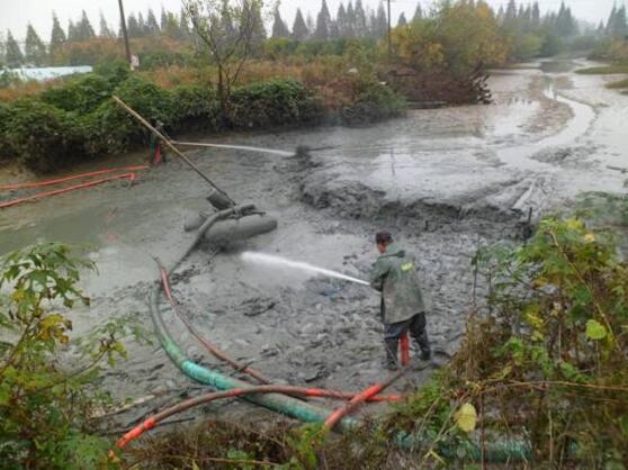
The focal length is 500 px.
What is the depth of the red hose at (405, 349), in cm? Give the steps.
Edges: (404, 333), (404, 365)
Real size ~ 34.0 cm
Size in pixels = 365 - 333 = 32 px
Depth = focal length * real size / size in pixels = 500 * 34.0 / 32 = 531.2 cm
